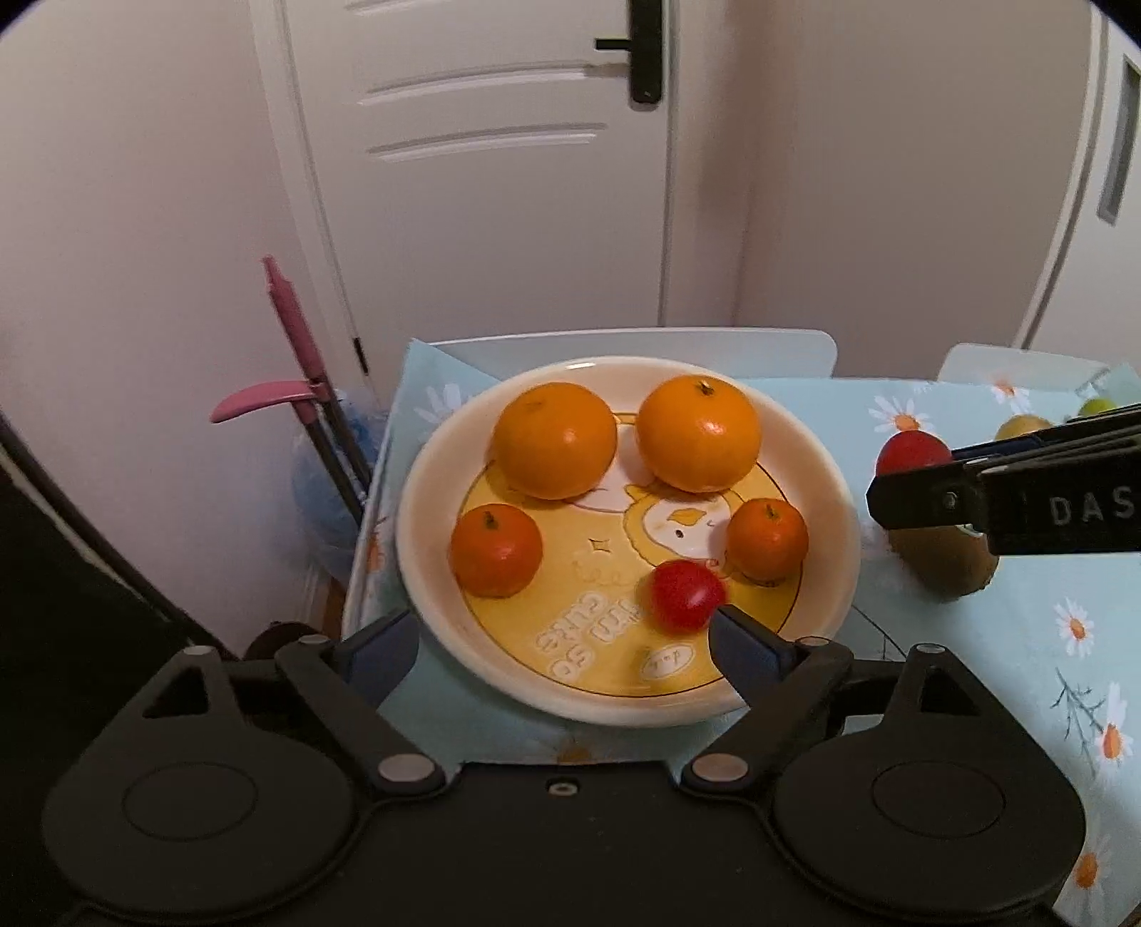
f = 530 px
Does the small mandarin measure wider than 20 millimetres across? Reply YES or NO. YES
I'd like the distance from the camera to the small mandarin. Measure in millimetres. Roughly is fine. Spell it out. two hundred thirteen millimetres
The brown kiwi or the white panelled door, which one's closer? the brown kiwi
